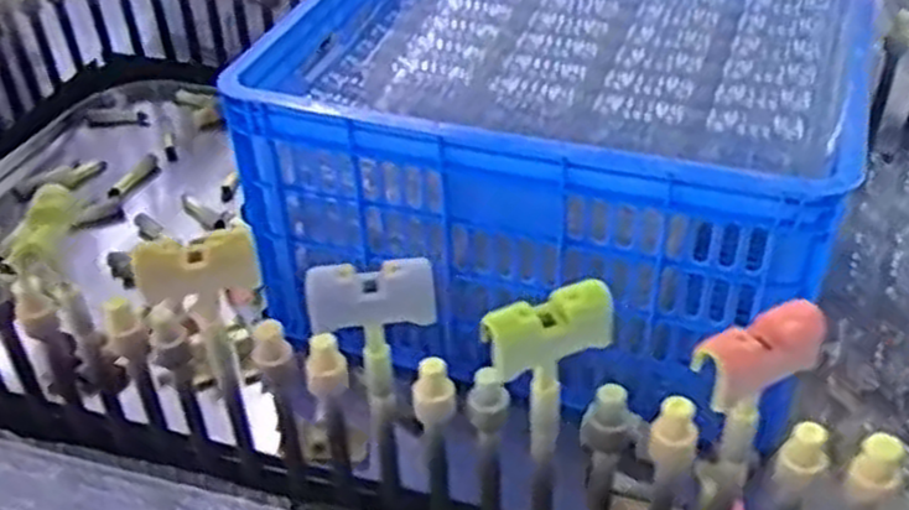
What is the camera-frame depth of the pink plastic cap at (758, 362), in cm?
52.9
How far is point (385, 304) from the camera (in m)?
0.569
